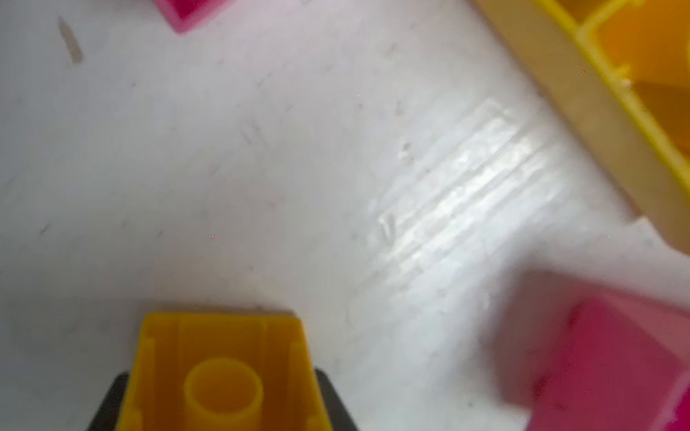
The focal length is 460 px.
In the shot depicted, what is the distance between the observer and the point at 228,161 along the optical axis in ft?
0.280

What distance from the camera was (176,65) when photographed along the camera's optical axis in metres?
0.077

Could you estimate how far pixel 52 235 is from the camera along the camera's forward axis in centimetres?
8.5

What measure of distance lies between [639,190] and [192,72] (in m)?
0.075

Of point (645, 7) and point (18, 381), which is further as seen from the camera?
point (18, 381)

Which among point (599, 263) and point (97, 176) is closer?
point (97, 176)

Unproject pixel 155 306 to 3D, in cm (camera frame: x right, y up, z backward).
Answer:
(-3.9, -1.8, -9.4)

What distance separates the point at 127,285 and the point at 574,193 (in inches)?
3.39

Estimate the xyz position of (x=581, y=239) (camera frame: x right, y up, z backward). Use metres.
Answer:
(0.041, -0.003, -0.102)

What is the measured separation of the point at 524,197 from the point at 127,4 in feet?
0.259

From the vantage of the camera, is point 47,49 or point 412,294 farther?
point 412,294

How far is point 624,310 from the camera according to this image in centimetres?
9.7

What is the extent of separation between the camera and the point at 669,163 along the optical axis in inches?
2.89

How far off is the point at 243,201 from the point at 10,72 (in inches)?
1.96

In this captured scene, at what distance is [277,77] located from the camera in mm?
81

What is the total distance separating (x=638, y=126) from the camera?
71mm

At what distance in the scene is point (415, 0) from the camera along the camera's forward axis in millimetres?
81

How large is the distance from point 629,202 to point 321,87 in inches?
2.30

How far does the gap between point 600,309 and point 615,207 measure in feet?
0.057

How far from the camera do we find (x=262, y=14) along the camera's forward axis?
3.02 inches

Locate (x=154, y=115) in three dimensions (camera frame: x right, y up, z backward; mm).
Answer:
(-35, 17, -80)
